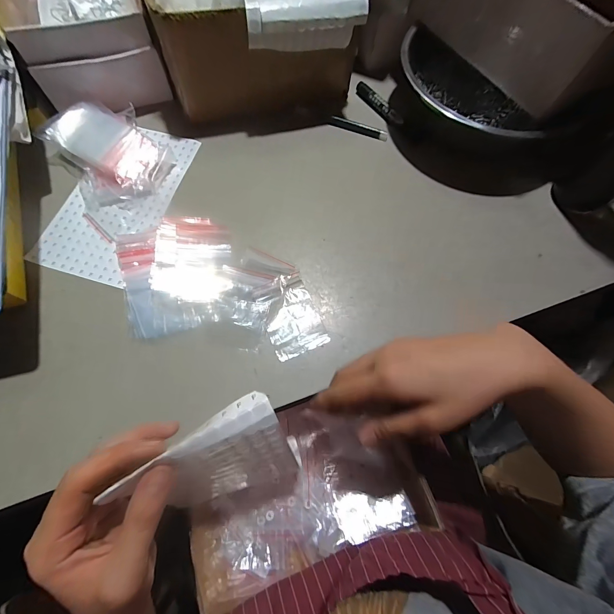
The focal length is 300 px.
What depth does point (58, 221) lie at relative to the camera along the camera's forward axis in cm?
36.3

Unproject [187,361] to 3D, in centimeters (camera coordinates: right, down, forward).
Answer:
(-12.8, 5.9, 31.5)

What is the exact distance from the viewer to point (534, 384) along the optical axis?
21.4 cm

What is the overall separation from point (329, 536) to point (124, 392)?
26.9cm

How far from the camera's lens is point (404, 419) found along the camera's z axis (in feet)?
0.754

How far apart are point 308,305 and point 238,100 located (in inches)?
12.20

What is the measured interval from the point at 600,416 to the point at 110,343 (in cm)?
45.0

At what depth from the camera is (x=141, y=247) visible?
1.114 ft

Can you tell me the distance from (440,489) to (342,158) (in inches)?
20.05

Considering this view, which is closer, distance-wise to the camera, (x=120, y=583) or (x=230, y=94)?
(x=120, y=583)

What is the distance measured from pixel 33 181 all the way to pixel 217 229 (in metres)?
0.284

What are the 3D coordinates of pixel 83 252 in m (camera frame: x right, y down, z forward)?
(-0.267, -0.065, 0.352)

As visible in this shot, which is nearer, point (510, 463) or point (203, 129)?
point (203, 129)

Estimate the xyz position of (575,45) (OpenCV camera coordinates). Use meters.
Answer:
(0.270, -0.262, 0.324)

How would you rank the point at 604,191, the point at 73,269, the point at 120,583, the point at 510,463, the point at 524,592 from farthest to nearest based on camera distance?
1. the point at 510,463
2. the point at 604,191
3. the point at 73,269
4. the point at 524,592
5. the point at 120,583

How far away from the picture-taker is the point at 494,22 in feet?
1.215

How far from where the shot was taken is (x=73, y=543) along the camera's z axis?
171 mm

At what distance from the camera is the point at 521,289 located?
0.377m

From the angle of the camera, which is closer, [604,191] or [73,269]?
[73,269]

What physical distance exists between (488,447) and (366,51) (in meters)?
0.789

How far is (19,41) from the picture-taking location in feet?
1.148

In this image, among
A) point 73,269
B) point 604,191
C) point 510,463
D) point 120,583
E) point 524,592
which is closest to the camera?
point 120,583

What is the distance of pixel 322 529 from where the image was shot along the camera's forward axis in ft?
1.070
